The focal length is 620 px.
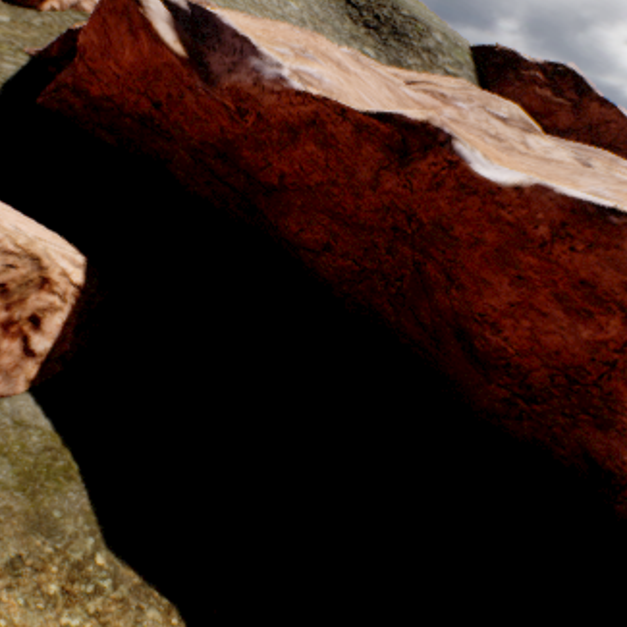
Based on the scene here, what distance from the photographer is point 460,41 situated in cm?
5979

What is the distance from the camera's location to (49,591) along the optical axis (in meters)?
10.1

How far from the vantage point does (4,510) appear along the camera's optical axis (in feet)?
34.9

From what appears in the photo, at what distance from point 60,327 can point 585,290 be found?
1139 centimetres

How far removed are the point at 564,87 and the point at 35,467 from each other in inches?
2281

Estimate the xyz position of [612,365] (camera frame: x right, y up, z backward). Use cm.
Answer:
(672, -110, -1422)

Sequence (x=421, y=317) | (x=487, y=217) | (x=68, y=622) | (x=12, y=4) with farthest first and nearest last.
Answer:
1. (x=12, y=4)
2. (x=421, y=317)
3. (x=487, y=217)
4. (x=68, y=622)

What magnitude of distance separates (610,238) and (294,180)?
8.45 metres

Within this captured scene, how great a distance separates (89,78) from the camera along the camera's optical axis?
19808mm

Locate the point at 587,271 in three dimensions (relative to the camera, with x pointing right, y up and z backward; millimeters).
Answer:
(5869, 973, -13389)

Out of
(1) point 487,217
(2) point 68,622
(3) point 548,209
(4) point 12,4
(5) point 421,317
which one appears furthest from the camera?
(4) point 12,4

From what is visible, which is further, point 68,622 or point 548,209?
point 548,209

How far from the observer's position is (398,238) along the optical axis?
662 inches

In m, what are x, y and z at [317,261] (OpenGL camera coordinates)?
(0.10, 1.68, -18.95)

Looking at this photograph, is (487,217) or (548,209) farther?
(487,217)

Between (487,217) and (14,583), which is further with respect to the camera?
(487,217)

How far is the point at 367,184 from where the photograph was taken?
16.3 meters

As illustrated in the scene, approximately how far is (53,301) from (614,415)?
13.1 meters

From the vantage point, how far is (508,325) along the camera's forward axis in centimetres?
1515

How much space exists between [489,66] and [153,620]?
60477mm

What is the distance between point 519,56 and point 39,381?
58287 millimetres

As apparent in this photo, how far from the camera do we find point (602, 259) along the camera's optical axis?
515 inches

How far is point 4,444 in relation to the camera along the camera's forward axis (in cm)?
1151
